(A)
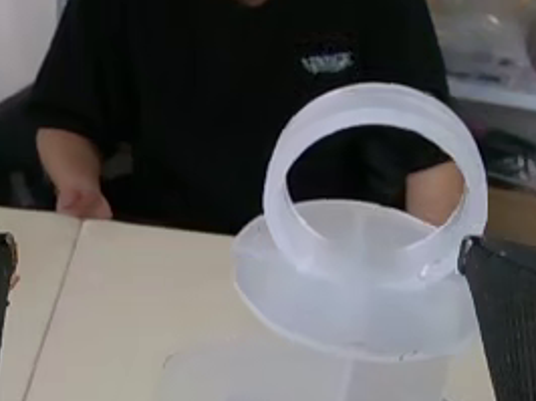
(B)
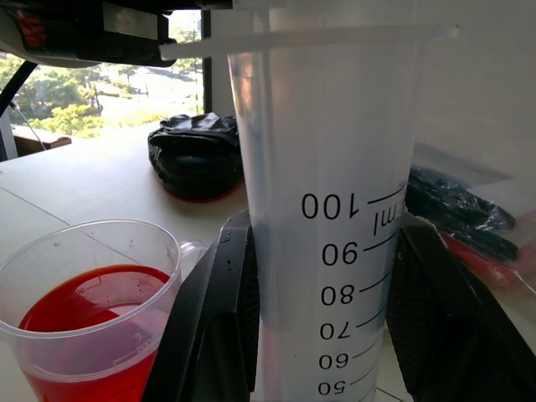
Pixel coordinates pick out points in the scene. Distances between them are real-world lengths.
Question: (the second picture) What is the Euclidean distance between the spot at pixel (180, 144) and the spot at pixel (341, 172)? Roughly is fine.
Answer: 0.44 m

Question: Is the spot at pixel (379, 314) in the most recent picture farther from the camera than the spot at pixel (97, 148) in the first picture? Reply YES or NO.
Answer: NO

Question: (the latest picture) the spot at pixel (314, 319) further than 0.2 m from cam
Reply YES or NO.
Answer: NO

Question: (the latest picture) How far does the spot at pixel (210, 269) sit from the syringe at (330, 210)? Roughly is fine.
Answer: 0.03 m

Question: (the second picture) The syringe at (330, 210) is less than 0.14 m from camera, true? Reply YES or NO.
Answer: YES

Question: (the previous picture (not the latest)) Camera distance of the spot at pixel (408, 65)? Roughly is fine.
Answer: 1.01 m

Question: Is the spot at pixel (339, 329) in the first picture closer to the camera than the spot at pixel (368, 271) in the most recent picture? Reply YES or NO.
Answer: NO

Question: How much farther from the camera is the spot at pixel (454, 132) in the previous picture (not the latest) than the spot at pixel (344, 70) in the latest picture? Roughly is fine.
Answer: 0.08 m

